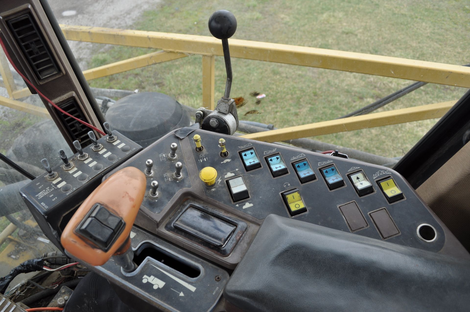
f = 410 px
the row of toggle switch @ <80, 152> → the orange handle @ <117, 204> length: 229 mm
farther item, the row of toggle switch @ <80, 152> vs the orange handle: the row of toggle switch
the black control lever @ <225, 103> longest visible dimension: 210 mm
